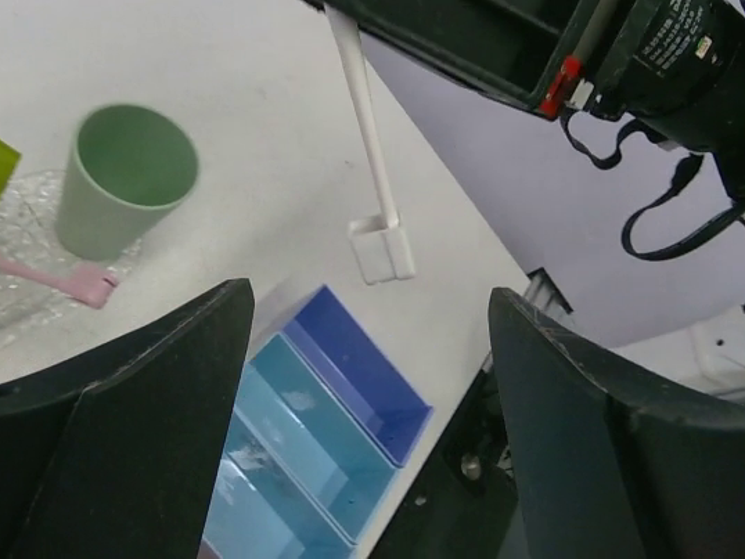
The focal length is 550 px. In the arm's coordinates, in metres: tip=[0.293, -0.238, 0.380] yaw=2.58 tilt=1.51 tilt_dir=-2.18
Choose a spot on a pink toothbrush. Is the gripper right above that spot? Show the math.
Pink toothbrush: at (92, 282)
Where the gripper would land: (66, 483)
Gap right in the image ≈ -0.044 m, ignoring height (the point only appears right of the landing spot because of the viewpoint)
Gap up in the image ≈ 0.088 m
Image right, in the arm's axes = (cos(yaw), sin(yaw)) = (cos(2.58), sin(2.58)) = (-0.846, 0.533)
Image up, in the arm's axes = (-sin(yaw), cos(yaw)) = (-0.533, -0.846)
Move = gap right × image right + gap up × image up = -0.044 × (-0.846, 0.533) + 0.088 × (-0.533, -0.846) = (-0.010, -0.098) m
Goal = tip + move = (0.293, -0.238) + (-0.010, -0.098) = (0.283, -0.336) m
Distance to move = √((-0.010)² + (-0.098)²) = 0.099 m
Lined up (within 0.02 m)? 0.099 ≥ 0.02, so no
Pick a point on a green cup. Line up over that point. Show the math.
Green cup: at (132, 170)
Where the gripper would land: (66, 483)
Gap right in the image ≈ -0.039 m, ignoring height (the point only appears right of the landing spot because of the viewpoint)
Gap up in the image ≈ 0.225 m
Image right, in the arm's axes = (cos(yaw), sin(yaw)) = (cos(2.58), sin(2.58)) = (-0.846, 0.533)
Image up, in the arm's axes = (-sin(yaw), cos(yaw)) = (-0.533, -0.846)
Move = gap right × image right + gap up × image up = -0.039 × (-0.846, 0.533) + 0.225 × (-0.533, -0.846) = (-0.087, -0.211) m
Goal = tip + move = (0.293, -0.238) + (-0.087, -0.211) = (0.206, -0.449) m
Distance to move = √((-0.087)² + (-0.211)²) = 0.228 m
Already lined up (within 0.02 m)? 0.228 ≥ 0.02, so no
